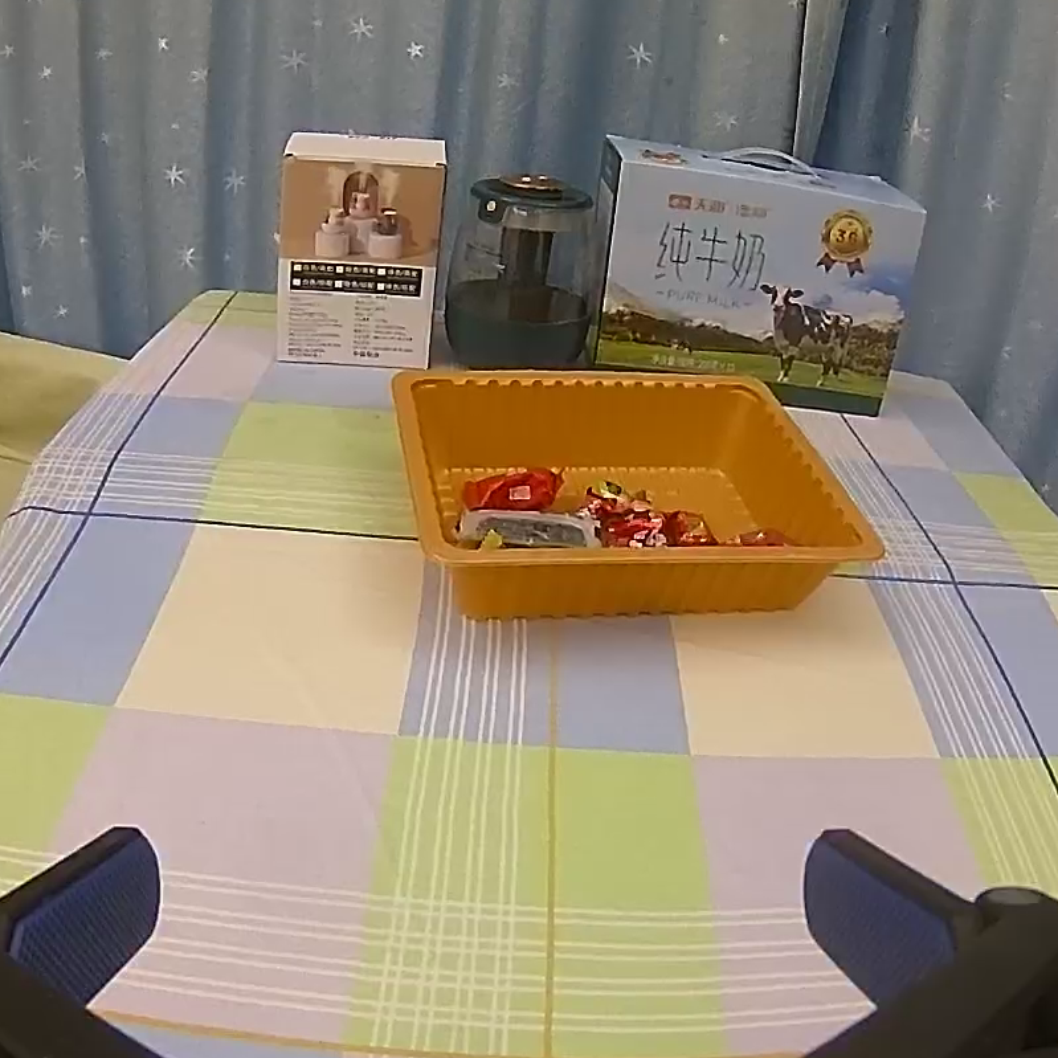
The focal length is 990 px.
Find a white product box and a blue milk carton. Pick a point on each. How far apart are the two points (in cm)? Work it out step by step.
White product box: at (358, 197), depth ≈ 74.8 cm
Blue milk carton: at (762, 264), depth ≈ 77.7 cm
Gap across the image ≈ 33.7 cm
Depth gap = 77.7 − 74.8 = 2.9 cm
Distance = √(gap across the image² + depth gap²) = √(33.7² + 2.9²) = 33.8 cm
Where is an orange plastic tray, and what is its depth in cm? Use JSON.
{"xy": [710, 449], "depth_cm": 70.6}
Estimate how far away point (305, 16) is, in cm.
100.1
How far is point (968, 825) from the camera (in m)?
0.457
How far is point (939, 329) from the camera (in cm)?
97.8
